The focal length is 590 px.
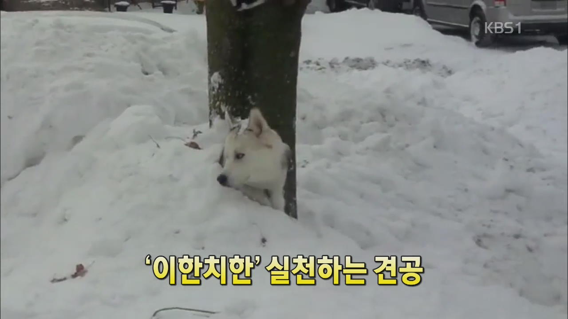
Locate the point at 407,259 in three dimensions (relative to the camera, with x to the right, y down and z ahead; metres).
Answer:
(0.74, 0.60, 3.56)

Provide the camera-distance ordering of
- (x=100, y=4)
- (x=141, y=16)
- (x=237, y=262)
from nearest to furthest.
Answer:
(x=237, y=262)
(x=141, y=16)
(x=100, y=4)

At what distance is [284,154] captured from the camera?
11.0 feet

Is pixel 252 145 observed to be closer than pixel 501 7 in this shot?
Yes

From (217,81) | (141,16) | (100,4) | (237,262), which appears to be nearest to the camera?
(237,262)

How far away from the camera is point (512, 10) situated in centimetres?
807

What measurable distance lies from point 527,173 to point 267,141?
11.2ft

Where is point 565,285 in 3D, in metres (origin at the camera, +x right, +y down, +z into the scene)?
(1.93, 0.87, 4.08)

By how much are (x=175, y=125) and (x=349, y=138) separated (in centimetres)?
160

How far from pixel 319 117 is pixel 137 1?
7633 mm

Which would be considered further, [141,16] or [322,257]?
[141,16]

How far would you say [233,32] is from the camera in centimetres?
334

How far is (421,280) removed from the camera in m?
3.23

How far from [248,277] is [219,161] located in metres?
0.88

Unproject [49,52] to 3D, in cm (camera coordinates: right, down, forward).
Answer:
(-195, -90, 494)

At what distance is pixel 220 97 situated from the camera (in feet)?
11.6

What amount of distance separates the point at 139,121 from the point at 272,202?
1223mm

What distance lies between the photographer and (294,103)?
3506 mm

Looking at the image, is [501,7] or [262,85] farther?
[501,7]

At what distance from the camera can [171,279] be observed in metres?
2.81

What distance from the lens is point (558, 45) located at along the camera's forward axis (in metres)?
9.01

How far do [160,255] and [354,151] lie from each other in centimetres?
251

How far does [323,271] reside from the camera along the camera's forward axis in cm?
299
